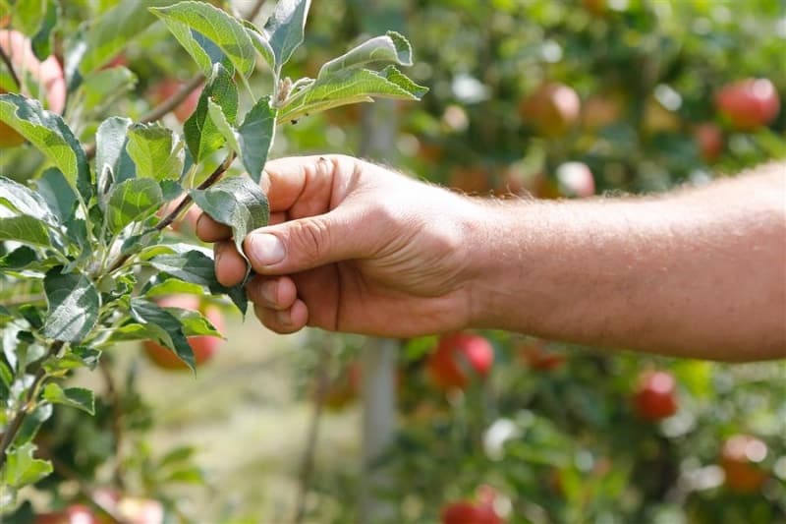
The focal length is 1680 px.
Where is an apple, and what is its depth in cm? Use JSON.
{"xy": [196, 342], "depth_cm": 159.3}
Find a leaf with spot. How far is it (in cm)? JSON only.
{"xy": [70, 306], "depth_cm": 85.3}
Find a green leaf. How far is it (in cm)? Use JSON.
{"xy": [351, 91], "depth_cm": 87.9}
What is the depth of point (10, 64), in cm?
106.3
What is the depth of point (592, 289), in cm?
129.0
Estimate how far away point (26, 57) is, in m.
1.084
